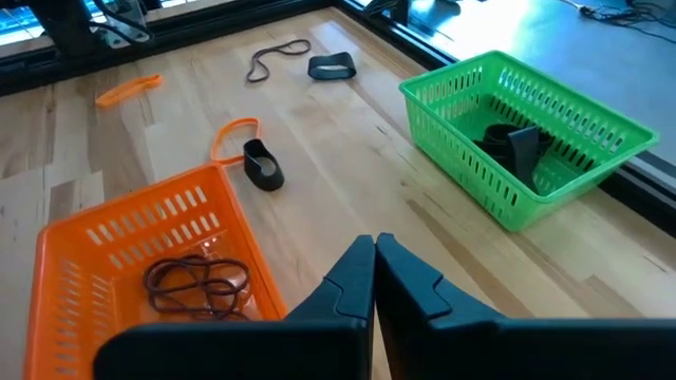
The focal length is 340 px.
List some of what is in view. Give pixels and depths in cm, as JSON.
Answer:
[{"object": "green basket", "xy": [496, 127], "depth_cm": 29.9}, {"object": "orange basket", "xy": [127, 238], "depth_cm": 23.1}, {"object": "table", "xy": [349, 148], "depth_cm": 32.4}]

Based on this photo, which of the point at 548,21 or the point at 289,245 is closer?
the point at 289,245

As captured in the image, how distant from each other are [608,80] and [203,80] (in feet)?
7.198

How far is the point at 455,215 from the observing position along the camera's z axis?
0.264 m

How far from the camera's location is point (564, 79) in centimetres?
188.6

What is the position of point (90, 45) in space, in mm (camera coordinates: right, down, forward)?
(-336, -190, 448)

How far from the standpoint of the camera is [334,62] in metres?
0.397

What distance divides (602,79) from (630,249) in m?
2.123

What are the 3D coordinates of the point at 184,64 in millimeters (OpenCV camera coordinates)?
(-215, -168, 457)

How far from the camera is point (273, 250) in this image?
253 millimetres

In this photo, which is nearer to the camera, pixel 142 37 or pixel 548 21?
pixel 142 37

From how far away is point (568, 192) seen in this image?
0.203 m

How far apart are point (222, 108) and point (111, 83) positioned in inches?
6.89

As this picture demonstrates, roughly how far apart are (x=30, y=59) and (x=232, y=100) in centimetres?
30.1

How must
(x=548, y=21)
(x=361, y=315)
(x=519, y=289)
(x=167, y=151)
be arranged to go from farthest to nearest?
(x=548, y=21) → (x=167, y=151) → (x=519, y=289) → (x=361, y=315)

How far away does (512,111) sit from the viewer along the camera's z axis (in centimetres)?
31.7

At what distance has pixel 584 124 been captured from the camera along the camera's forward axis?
0.265m

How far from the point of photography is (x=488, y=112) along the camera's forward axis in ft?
1.105
